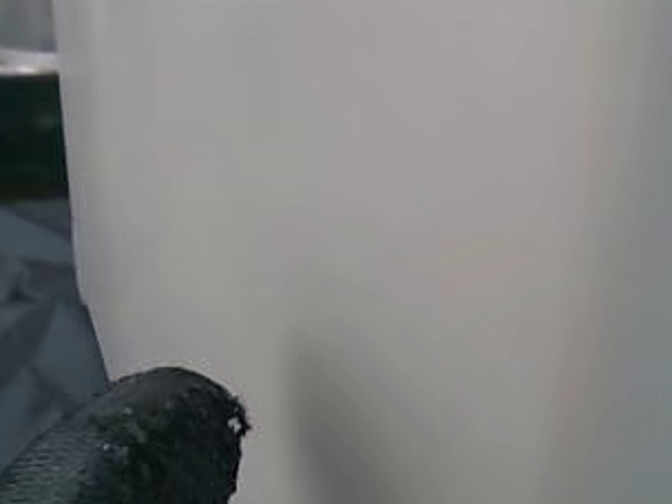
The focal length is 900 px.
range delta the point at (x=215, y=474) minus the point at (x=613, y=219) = 38 mm
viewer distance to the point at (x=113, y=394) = 90 mm
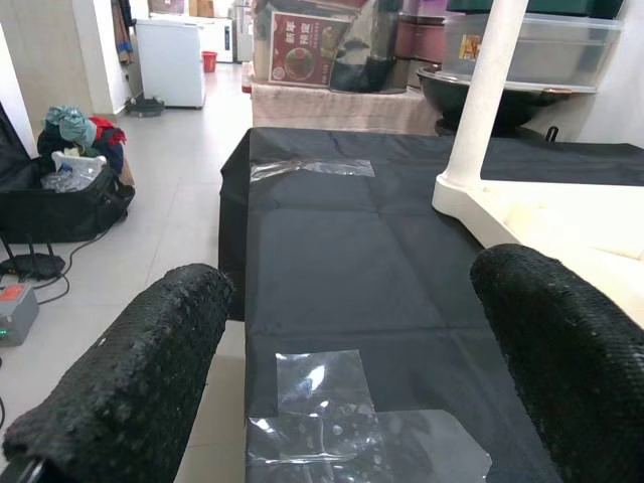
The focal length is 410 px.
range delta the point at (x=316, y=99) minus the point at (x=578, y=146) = 377 mm
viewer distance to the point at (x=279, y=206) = 448 mm
